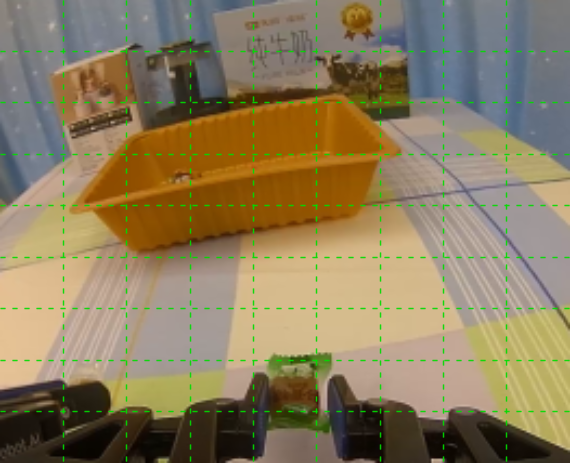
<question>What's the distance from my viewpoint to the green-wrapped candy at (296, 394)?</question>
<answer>about 0.131 metres</answer>
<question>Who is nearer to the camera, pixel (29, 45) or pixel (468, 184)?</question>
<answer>pixel (468, 184)</answer>
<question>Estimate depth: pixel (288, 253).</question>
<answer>about 0.318 metres</answer>
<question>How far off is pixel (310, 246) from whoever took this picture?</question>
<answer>about 0.321 metres</answer>
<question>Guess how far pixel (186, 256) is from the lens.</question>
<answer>about 0.338 metres</answer>
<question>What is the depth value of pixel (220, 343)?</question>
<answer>about 0.243 metres</answer>
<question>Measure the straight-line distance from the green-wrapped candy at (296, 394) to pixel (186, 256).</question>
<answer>about 0.228 metres</answer>
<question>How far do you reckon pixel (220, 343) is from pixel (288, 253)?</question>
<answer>about 0.102 metres</answer>
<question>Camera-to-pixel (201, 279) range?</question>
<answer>about 0.304 metres</answer>
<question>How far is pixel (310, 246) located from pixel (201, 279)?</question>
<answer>about 0.091 metres</answer>
